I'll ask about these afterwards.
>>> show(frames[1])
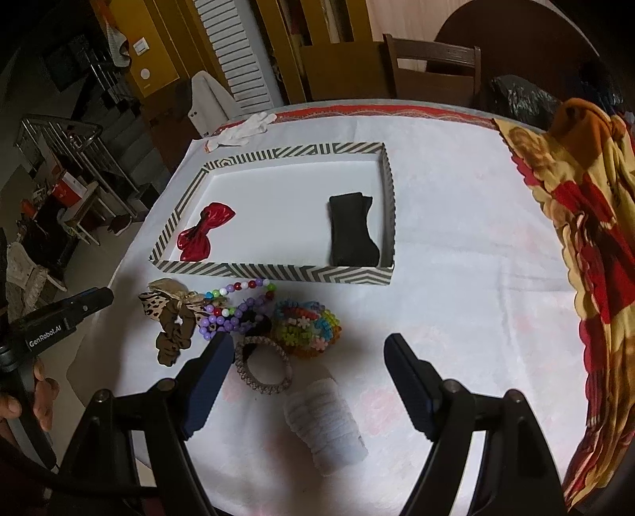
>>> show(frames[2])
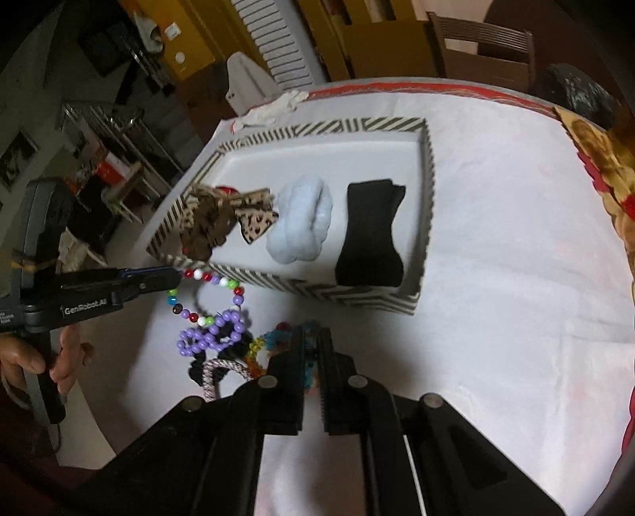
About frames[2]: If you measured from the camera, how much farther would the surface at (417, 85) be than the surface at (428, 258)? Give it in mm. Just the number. 167
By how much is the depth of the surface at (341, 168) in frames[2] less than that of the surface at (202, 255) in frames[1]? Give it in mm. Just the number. 50
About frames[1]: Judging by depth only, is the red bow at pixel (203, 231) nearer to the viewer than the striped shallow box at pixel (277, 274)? no
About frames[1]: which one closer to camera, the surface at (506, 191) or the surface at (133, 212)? surface at (506, 191)
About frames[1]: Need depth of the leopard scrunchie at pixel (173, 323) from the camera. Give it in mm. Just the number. 267
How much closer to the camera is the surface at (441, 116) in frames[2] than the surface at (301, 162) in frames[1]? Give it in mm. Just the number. 111
